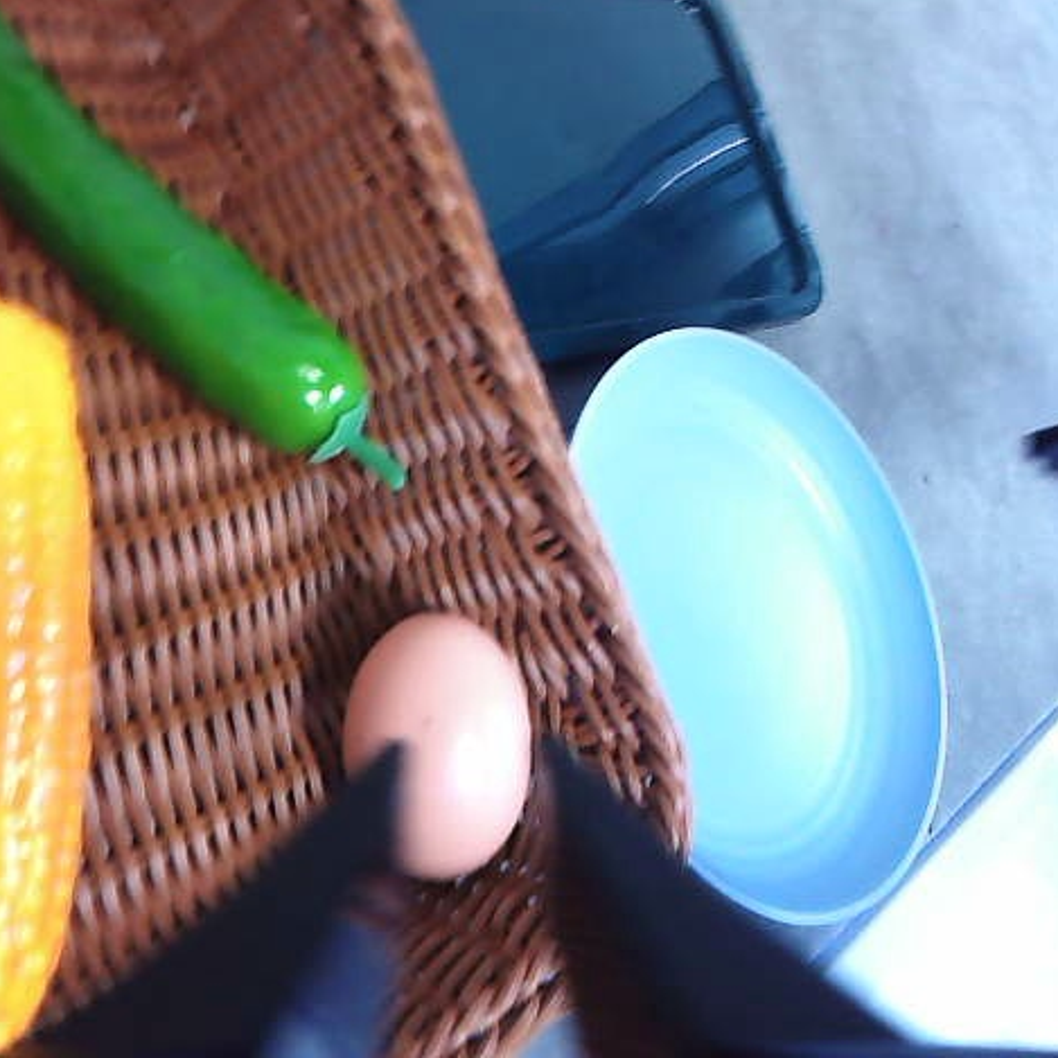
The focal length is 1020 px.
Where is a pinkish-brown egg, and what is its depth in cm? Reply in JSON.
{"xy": [436, 686], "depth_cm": 22.9}
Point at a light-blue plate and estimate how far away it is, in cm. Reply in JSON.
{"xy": [752, 522], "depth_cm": 39.1}
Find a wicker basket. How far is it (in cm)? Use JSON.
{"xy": [249, 567], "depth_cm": 25.0}
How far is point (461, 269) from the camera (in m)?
0.250
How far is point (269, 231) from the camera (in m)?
0.270
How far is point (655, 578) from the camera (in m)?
0.350
